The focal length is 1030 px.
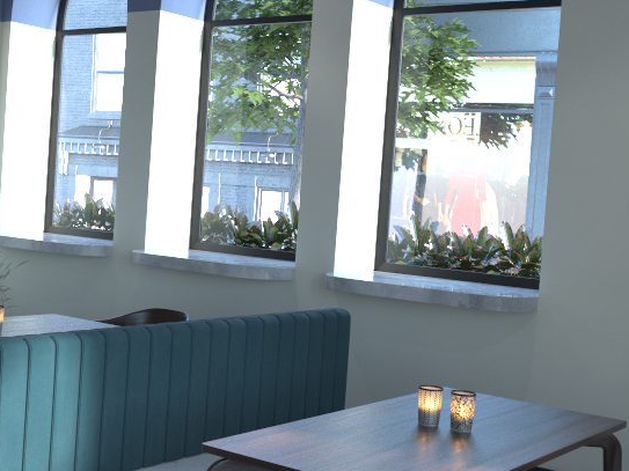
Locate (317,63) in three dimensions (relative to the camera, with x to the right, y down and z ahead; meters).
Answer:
(0.02, -1.07, 6.36)

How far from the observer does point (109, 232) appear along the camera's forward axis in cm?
806

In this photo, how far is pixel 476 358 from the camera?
5755 mm

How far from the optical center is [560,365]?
5.49 m

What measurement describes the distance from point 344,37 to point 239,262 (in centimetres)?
156

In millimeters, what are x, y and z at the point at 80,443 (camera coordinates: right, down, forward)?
(-769, 686, 3337)

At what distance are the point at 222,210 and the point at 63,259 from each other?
1306 mm

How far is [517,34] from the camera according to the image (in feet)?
20.2

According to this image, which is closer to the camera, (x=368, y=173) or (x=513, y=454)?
(x=513, y=454)

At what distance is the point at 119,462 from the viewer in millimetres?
3498

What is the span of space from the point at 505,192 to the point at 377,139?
0.90 metres

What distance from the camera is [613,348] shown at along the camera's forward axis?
534 centimetres

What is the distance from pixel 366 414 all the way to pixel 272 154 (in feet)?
13.1

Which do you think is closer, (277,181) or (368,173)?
(368,173)

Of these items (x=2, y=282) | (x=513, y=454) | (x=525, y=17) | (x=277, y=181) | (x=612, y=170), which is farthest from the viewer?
(x=2, y=282)

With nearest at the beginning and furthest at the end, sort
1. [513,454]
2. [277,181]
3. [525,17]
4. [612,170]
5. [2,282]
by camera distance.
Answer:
[513,454]
[612,170]
[525,17]
[277,181]
[2,282]

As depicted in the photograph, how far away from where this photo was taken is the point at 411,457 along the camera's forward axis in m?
2.85

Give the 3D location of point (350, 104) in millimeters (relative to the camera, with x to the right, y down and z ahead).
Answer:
(216, -799, 6290)

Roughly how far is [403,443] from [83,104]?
589 centimetres

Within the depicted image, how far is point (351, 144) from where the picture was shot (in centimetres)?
633

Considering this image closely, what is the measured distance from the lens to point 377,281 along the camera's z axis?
5.78m

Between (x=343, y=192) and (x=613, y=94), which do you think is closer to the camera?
(x=613, y=94)

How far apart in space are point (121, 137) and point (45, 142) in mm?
1383
